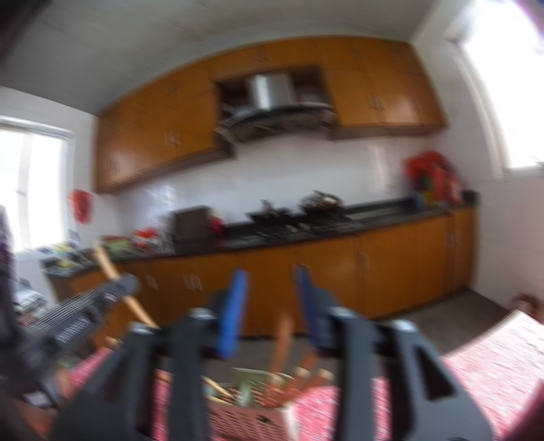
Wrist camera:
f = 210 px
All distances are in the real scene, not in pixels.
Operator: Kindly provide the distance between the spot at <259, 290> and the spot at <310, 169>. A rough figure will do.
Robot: From the spot at <259, 290> to the spot at <310, 169> it is 4ft.
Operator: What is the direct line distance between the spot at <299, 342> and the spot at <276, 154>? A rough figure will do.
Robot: The direct distance between the spot at <299, 342> and the spot at <276, 154> works out to 5ft.
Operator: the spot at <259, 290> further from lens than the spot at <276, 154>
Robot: nope
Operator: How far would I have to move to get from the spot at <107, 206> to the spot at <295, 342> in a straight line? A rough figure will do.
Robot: The spot at <295, 342> lies at a distance from the spot at <107, 206> of about 8ft.
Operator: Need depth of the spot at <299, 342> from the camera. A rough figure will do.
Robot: The z-distance from the camera to the spot at <299, 342> is 4ft.
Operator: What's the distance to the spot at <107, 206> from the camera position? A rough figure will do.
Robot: From the look of it, the spot at <107, 206> is 7ft from the camera.
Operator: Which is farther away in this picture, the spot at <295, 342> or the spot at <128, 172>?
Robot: Measured from the camera, the farther of the spot at <295, 342> and the spot at <128, 172> is the spot at <128, 172>.
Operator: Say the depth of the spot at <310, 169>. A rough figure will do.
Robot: The picture puts the spot at <310, 169> at a depth of 6ft.
